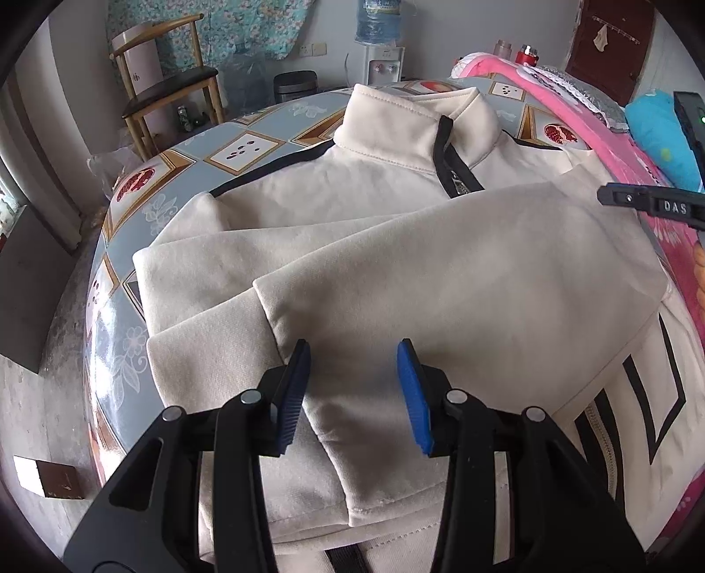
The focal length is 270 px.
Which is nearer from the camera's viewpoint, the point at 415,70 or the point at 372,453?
the point at 372,453

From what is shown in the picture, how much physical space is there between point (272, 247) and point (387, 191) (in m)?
0.10

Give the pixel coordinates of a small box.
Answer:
(49, 476)

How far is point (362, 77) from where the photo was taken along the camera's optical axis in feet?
4.43

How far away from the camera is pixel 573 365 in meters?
0.12

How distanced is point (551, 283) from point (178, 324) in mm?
235

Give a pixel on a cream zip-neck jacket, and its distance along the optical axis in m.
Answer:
(397, 247), 0.154 m

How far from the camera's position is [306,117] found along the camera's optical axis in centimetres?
28.4

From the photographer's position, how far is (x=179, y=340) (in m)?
0.11

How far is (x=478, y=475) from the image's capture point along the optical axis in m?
0.05

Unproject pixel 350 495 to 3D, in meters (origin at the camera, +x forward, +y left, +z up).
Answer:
(0.092, 0.002, -0.095)

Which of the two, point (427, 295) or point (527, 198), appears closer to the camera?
point (427, 295)

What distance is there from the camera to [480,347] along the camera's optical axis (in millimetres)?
135

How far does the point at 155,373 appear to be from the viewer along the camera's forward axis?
0.11 m

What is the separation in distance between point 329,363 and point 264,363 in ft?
0.10

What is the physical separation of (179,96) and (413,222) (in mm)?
1104

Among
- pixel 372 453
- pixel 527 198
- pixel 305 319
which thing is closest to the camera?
pixel 372 453

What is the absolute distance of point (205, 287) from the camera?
14.0 cm

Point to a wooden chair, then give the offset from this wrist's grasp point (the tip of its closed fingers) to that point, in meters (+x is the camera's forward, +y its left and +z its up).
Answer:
[168,93], offset (0.519, 0.705, 0.740)

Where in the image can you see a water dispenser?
[379, 44]

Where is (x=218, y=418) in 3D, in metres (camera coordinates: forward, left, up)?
(0.065, 0.040, -0.041)
